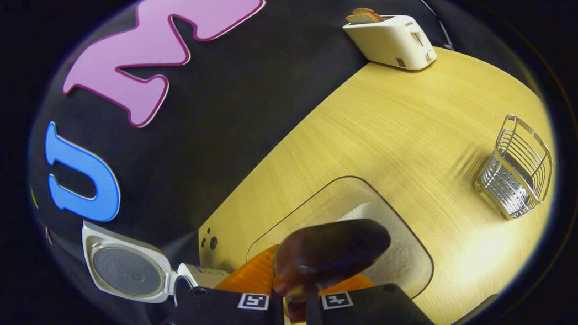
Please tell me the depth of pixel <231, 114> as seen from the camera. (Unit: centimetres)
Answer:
The camera is 35.5 cm from pixel <231, 114>.
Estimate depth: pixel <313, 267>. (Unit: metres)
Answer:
0.059 m, roughly.
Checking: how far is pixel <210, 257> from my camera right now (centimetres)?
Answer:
It's roughly 46.8 cm from the lens.
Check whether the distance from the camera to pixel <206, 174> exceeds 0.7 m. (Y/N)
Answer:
N
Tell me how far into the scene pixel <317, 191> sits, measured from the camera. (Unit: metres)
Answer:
Approximately 0.342 m.
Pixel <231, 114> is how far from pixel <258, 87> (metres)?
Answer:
Around 0.087 m.
